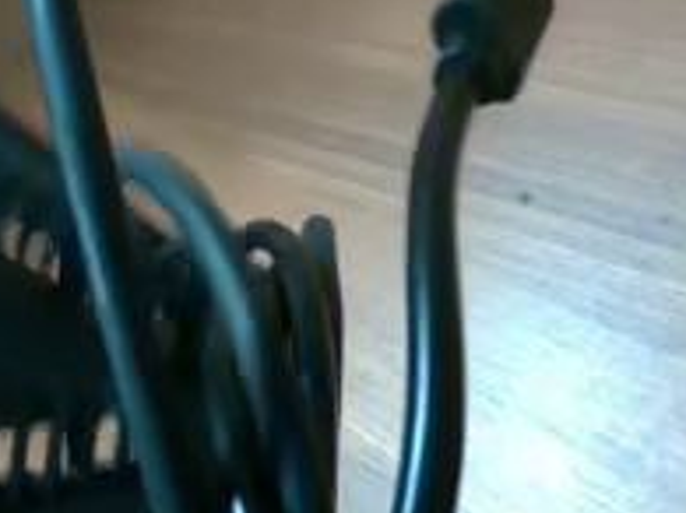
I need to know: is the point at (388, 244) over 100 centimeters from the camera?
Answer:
No.
